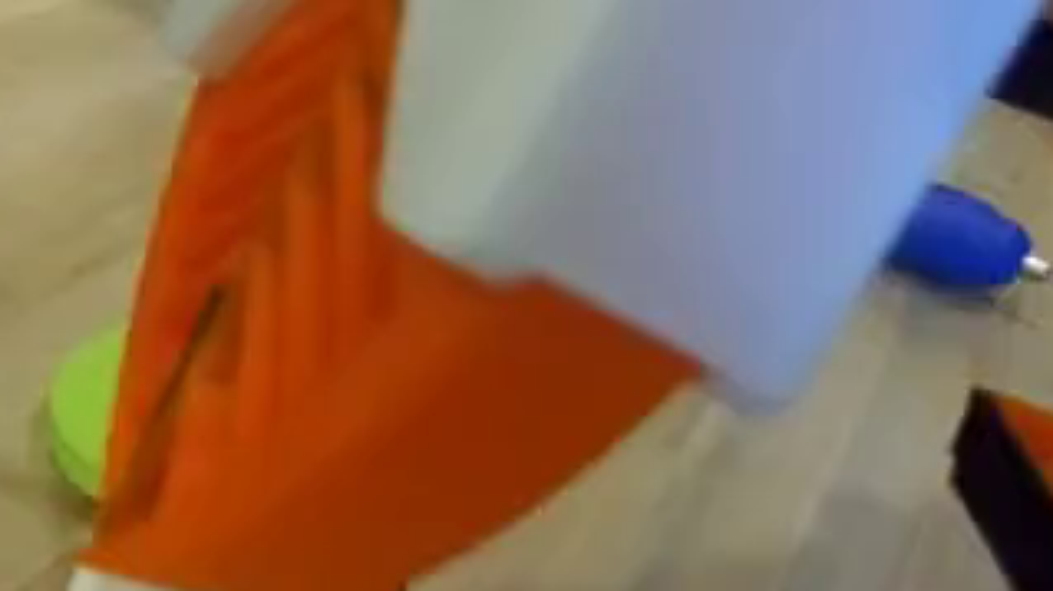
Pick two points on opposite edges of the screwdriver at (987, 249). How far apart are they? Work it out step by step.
True span ≈ 4.0 cm
Opposite edges: (972, 289), (1003, 212)
Apparent span = √((1003 - 972)² + (289 - 212)²) = 83 px
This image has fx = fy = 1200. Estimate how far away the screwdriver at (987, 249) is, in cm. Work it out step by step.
Distance from the camera = focal length · true span / apparent span = 1200 · 4.0 / 83 = 57.8 cm
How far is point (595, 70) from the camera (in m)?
0.084
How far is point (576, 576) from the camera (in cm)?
40.4
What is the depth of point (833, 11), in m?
0.085
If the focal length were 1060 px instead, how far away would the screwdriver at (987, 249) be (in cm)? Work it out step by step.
Distance from the camera = focal length · true span / apparent span = 1060 · 4.0 / 83 = 51.1 cm
